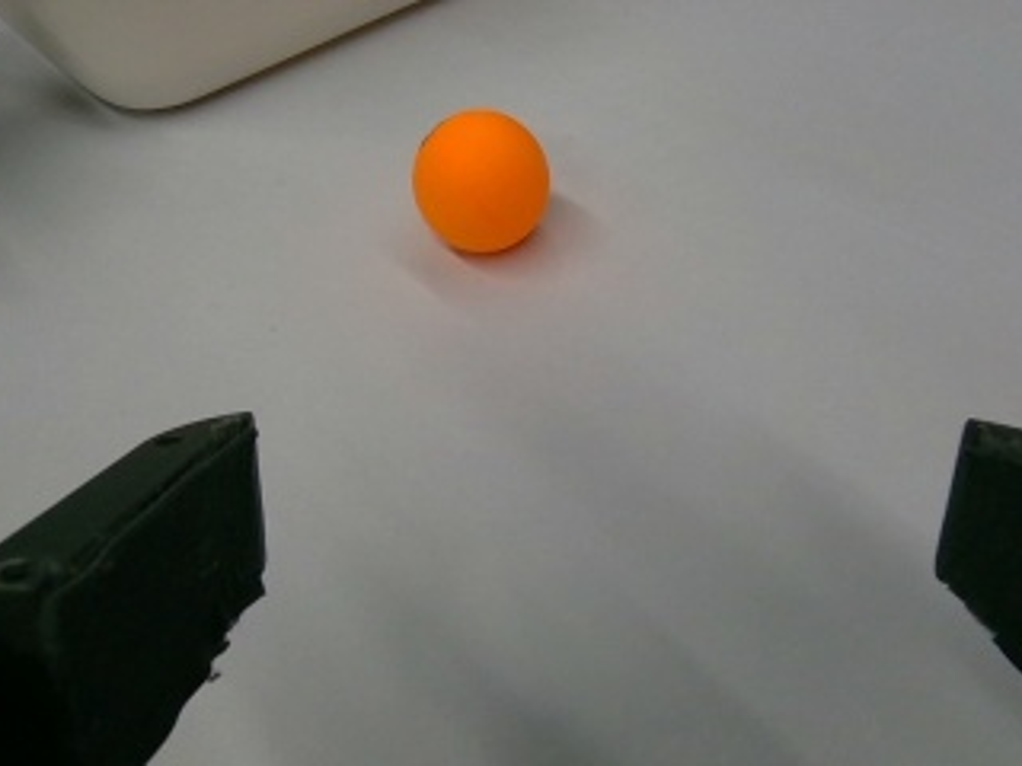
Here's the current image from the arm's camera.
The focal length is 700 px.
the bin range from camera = 26 cm
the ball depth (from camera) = 19 cm
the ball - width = 4 cm
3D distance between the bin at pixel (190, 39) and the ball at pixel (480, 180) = 16 cm
